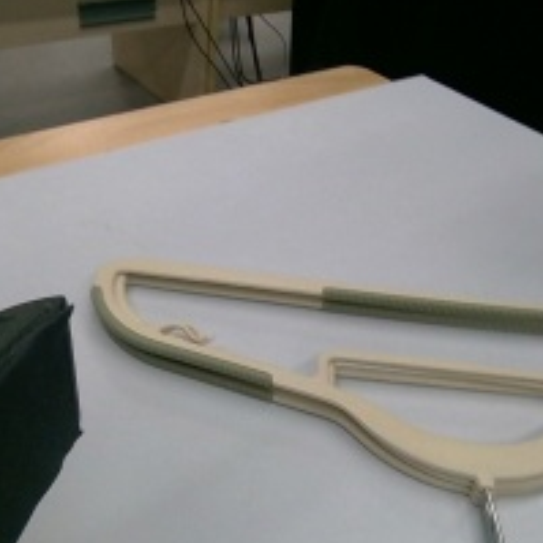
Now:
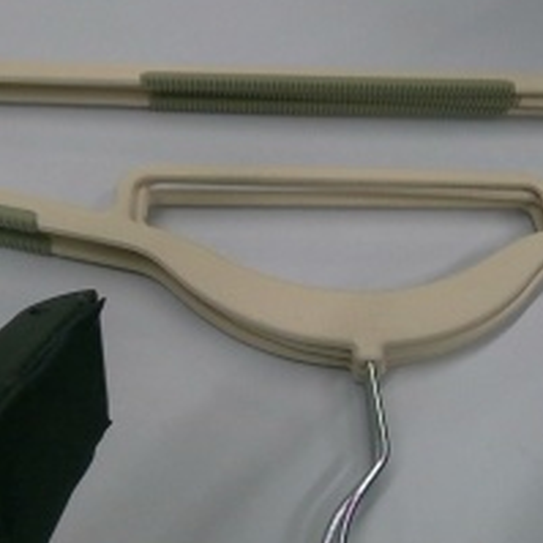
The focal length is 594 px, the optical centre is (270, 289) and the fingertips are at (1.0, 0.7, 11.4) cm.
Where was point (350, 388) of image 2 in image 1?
[471, 508]
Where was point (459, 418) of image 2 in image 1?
out of view
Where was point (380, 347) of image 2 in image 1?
[492, 480]
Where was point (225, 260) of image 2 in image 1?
[389, 415]
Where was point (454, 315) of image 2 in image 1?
[538, 464]
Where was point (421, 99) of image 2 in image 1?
[503, 320]
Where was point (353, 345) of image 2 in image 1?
[475, 476]
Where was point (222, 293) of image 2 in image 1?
[390, 435]
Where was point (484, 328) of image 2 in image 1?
out of view
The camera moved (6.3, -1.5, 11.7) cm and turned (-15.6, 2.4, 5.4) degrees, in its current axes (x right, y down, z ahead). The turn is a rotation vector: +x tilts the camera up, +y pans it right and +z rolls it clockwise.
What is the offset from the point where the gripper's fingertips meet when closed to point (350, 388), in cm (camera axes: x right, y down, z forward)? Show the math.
In image 1: (471, 508)
Lens distortion: small
Corrected for the turn = (471, 508) rotated by (15.6, -2.4, -5.4) degrees = (444, 319)
Shift in x = 444 - 350 = 94 px
Pixels from centre = 444 - 270 = 174 px
Depth = (focal length * move right - pixels from centre * move ahead) / shift = (594 * 6.3 - 174 * 11.7) / 94 = (3742.2 - 2035.8) / 94 = 1706.4 / 94 = 18.2 cm
Right of the camera = (x - centre x) * depth / focal length = (350 - 270) * 18.2 / 594 = 2.5 cm
Down from the camera = (y - centre y) * depth / focal length = (388 - 289) * 18.2 / 594 = 3.0 cm
From the fingertips = (right, down, depth) - fingertips = (2.5, 3.0, 18.2) - (1.0, 0.7, 11.4) = (1.5, 2.3, 6.8) cm
Would the fingertips close on that exact spot? no
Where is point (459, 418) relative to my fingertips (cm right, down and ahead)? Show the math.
In image 1: out of view, so can't triangulate
Depth by eye ~ 17.5 cm
Right of the camera = (x - centre x) * depth / focal length = (459 - 270) * 17.5 / 594 = 5.6 cm
Down from the camera = (y - centre y) * depth / focal length = (418 - 289) * 17.5 / 594 = 3.8 cm
From the fingertips = (right, down, depth) - fingertips = (5.6, 3.8, 17.5) - (1.0, 0.7, 11.4) = (4.6, 3.1, 6.1) cm
Would the fingertips close on that exact spot? no
